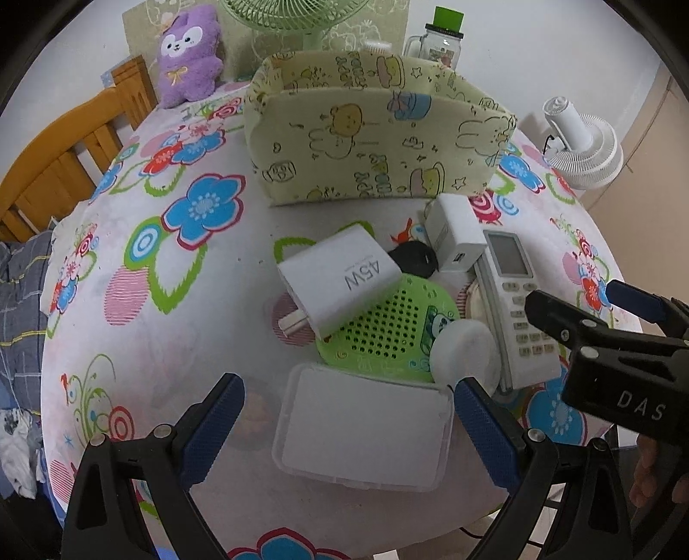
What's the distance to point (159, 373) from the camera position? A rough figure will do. About 14 centimeters from the camera.
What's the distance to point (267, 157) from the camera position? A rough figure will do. About 15 centimeters from the camera.
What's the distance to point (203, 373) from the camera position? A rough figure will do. About 15 centimeters from the camera.
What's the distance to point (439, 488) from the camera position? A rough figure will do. About 13 centimeters from the camera.
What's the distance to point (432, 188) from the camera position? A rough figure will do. About 20 centimeters from the camera.
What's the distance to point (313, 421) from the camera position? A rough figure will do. About 11 centimeters from the camera.
